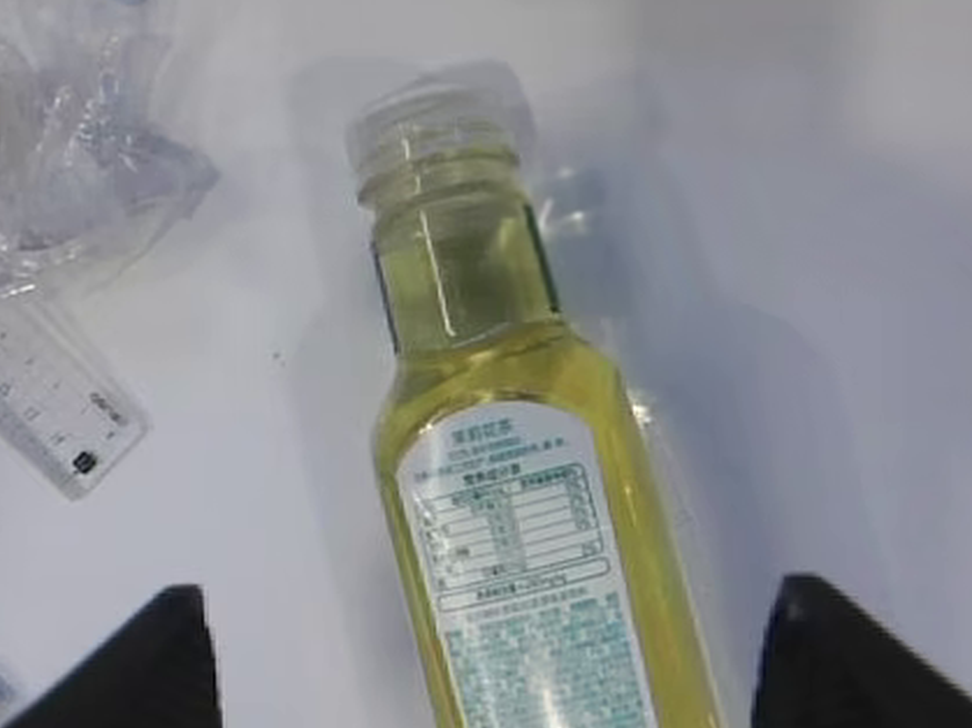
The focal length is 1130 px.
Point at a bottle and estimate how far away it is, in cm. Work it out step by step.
Location: (567, 673)
Edges: (399, 568), (661, 507)
Span in pixels = √((661 - 399)² + (568 - 507)²) = 269 px
Real span ≈ 5.8 cm
Depth = focal length × real span / span in pixels = 1130 × 5.8 / 269 = 24.4 cm
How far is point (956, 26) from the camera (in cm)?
29.0
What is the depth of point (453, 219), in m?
0.25
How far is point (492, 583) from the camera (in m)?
0.23
